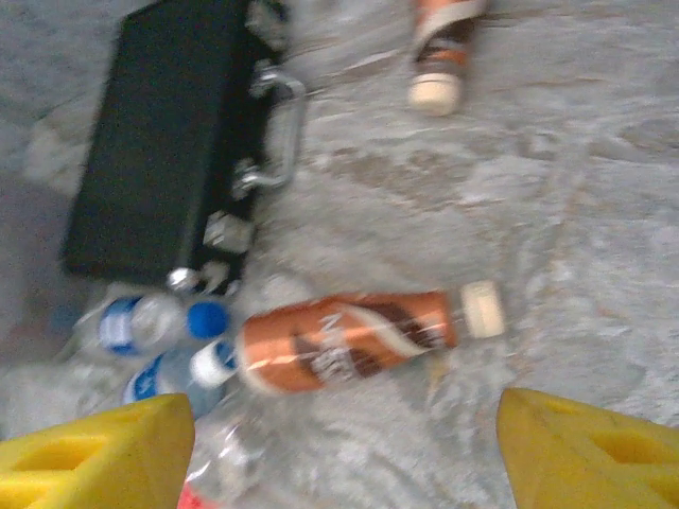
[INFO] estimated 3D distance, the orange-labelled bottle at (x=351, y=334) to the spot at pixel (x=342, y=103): 208mm
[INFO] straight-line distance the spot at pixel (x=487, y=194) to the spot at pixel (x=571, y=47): 106mm
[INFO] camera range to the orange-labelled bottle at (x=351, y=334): 239mm
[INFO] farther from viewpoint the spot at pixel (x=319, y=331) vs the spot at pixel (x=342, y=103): The spot at pixel (x=342, y=103)
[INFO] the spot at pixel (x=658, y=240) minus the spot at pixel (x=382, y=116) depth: -110mm
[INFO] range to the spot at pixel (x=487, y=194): 269mm
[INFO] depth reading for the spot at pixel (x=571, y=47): 260mm
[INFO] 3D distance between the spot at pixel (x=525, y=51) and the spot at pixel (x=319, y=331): 230mm
